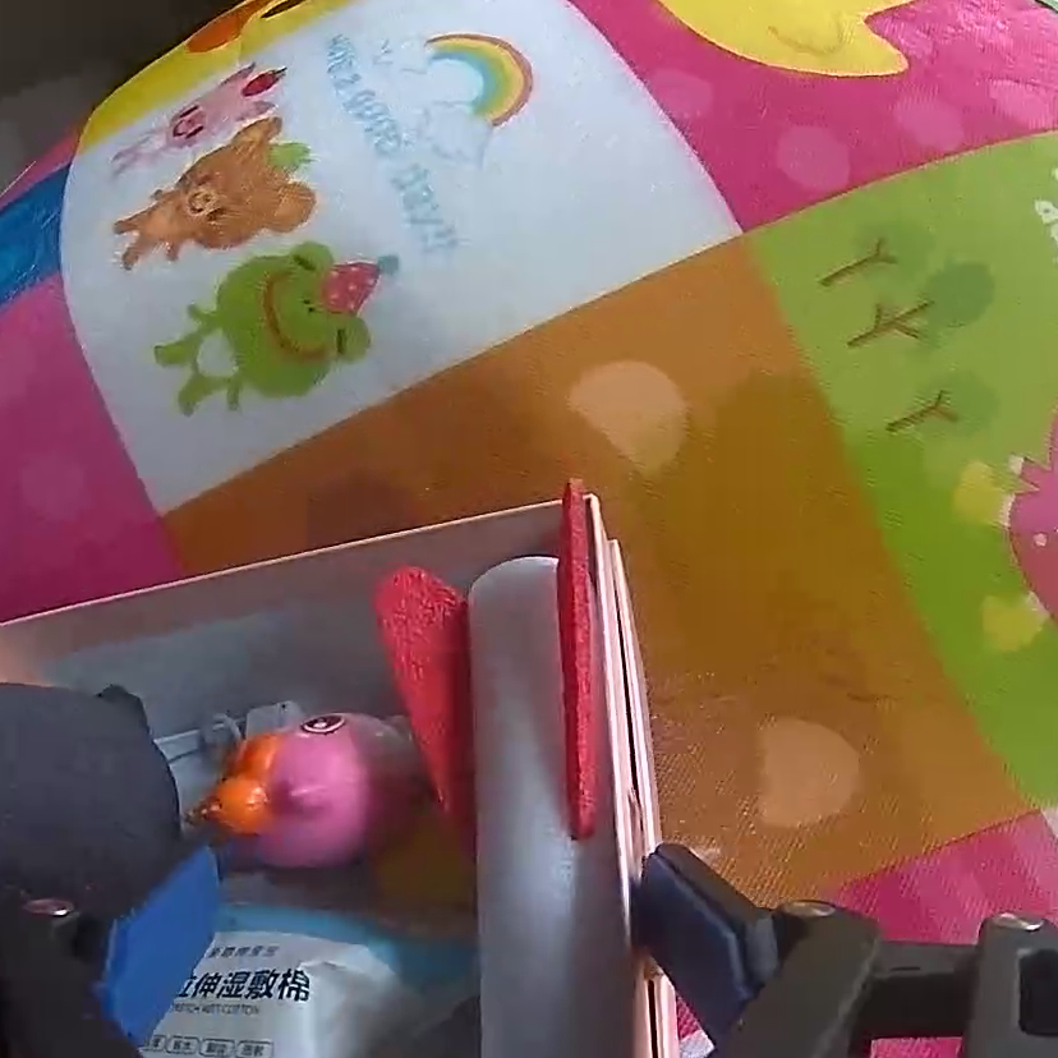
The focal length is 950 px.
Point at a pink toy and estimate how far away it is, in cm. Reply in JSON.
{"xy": [313, 796], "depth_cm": 20.3}
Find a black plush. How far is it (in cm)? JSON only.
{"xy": [28, 790], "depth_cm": 19.1}
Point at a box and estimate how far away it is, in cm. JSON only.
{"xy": [263, 634], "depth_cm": 25.9}
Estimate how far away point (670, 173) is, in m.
0.258
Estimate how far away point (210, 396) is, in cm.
28.6
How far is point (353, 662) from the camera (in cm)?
26.0
